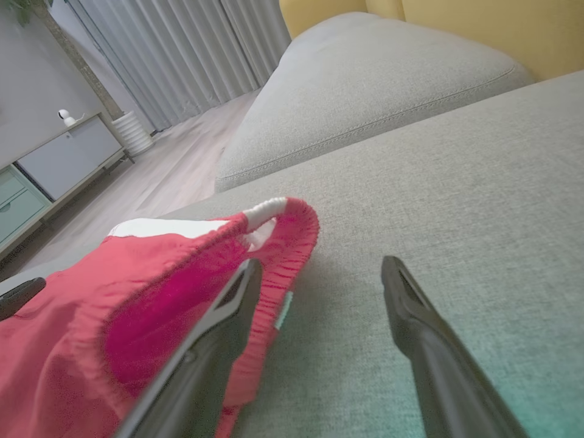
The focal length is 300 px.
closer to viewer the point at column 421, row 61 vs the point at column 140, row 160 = The point at column 421, row 61.
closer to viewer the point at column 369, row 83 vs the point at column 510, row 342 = The point at column 510, row 342.
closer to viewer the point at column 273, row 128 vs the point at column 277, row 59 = The point at column 273, row 128.
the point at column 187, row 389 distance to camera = 6.3 cm.
